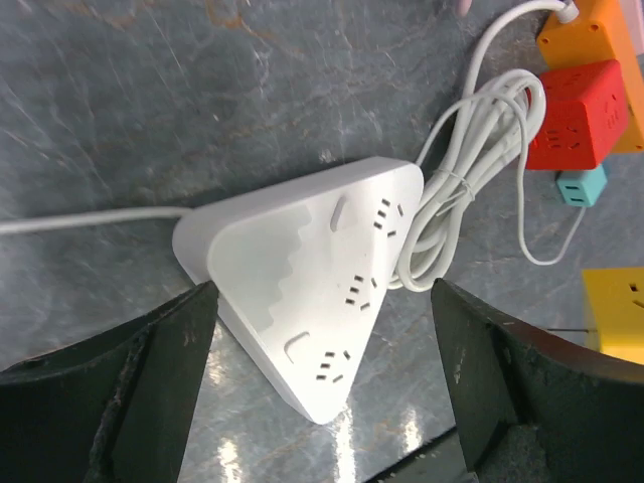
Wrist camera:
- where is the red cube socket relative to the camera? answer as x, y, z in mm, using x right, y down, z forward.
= [180, -92, 271]
